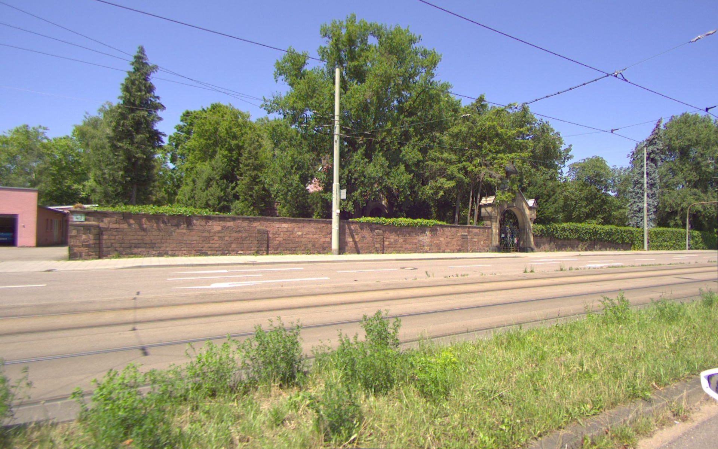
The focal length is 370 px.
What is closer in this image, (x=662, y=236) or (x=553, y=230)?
(x=553, y=230)

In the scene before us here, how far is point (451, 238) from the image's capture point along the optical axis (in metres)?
26.3

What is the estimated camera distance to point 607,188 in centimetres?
5136

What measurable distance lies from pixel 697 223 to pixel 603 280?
5112 cm

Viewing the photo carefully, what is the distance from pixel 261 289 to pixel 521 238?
26116mm

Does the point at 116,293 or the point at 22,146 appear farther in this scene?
the point at 22,146

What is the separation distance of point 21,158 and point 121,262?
2972 inches

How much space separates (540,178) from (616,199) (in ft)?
93.1

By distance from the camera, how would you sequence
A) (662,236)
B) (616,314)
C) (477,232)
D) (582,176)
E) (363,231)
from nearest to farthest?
(616,314) → (363,231) → (477,232) → (662,236) → (582,176)

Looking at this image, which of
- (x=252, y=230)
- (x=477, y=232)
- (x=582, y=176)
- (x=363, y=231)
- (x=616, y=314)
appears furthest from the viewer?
(x=582, y=176)

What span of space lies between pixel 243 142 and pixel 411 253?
96.7 ft

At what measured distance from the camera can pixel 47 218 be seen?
3232 centimetres

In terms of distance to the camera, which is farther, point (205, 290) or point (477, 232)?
point (477, 232)

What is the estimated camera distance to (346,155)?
3064 cm

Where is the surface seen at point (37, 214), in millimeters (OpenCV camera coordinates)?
(-25772, -932, 29320)

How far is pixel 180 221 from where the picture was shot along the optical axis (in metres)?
17.7

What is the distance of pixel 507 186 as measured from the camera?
28.6 meters

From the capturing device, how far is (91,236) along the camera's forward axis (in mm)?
15811

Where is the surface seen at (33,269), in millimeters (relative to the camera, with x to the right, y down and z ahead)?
(-10981, 1342, 12304)

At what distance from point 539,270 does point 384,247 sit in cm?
1020

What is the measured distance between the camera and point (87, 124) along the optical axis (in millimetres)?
34867

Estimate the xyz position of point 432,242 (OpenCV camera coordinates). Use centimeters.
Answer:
(487, 100, 2551)

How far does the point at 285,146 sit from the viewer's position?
31009mm
